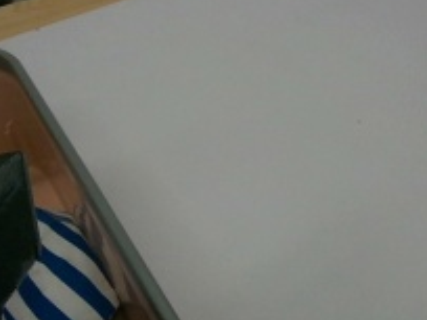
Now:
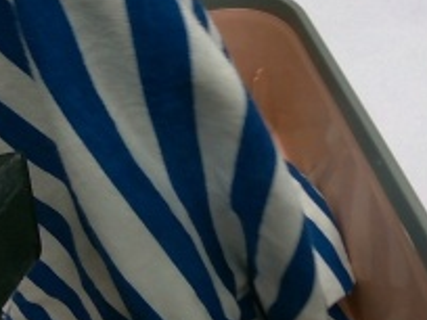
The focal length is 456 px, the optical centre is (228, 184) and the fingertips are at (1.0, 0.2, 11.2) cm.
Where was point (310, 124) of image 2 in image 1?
[58, 166]
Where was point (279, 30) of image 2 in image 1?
[10, 83]
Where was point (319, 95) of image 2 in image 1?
[50, 138]
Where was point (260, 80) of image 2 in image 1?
[12, 132]
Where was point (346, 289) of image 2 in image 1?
[105, 316]
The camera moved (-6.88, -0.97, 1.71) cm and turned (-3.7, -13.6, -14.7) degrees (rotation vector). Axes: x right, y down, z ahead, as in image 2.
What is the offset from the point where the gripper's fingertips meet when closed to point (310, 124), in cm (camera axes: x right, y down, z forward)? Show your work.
In image 1: (58, 166)
Lens distortion: small
Corrected for the turn = (58, 166) rotated by (3.7, 13.6, 14.7) degrees = (185, 111)
Parallax in x = 185 - 310 = -125 px
Pixels from centre = 185 - 228 = -43 px
Depth = (focal length · move right - pixels from centre · move ahead) / parallax = (456 · (-6.88) - (-43) · 1.71) / (-125) = (-3137.28 - (-73.53)) / (-125) = -3063.75 / (-125) = 24.5 cm
Right of the camera = (x - centre x) · depth / focal length = (310 - 228) · 24.5 / 456 = 4.4 cm
Down from the camera = (y - centre y) · depth / focal length = (124 - 184) · 24.5 / 456 = -3.2 cm
Offset = (right, down, depth) - fingertips = (4.4, -3.2, 24.5) - (1.0, 0.2, 11.2) = (3.4, -3.4, 13.3) cm
Between the fingers? no
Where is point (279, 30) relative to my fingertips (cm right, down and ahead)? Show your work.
In image 1: (10, 83)
Lens distortion: small
Corrected for the turn = (10, 83) rotated by (3.7, 13.6, 14.7) degrees = (161, 24)
Parallax in x = 161 - 279 = -118 px
Pixels from centre = 161 - 228 = -67 px
Depth = (focal length · move right - pixels from centre · move ahead) / parallax = (456 · (-6.88) - (-67) · 1.71) / (-118) = (-3137.28 - (-114.57)) / (-118) = -3022.71 / (-118) = 25.6 cm
Right of the camera = (x - centre x) · depth / focal length = (279 - 228) · 25.6 / 456 = 2.9 cm
Down from the camera = (y - centre y) · depth / focal length = (30 - 184) · 25.6 / 456 = -8.6 cm
Offset = (right, down, depth) - fingertips = (2.9, -8.6, 25.6) - (1.0, 0.2, 11.2) = (1.9, -8.8, 14.4) cm
Between the fingers? no
